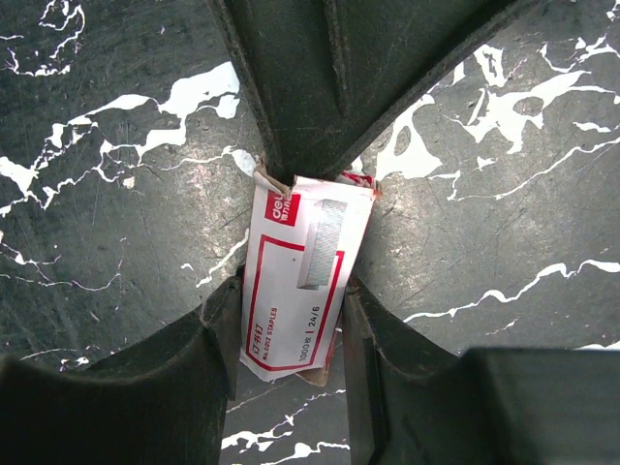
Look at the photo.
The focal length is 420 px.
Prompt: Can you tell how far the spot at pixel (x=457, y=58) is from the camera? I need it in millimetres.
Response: roughly 91mm

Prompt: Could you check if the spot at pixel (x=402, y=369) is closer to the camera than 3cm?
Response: no

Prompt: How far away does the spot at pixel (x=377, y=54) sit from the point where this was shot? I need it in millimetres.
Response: roughly 94mm

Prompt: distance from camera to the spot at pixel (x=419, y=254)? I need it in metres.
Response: roughly 0.149m

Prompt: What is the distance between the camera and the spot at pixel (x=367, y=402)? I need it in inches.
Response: roughly 2.9in

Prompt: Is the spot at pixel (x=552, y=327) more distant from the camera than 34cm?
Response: no

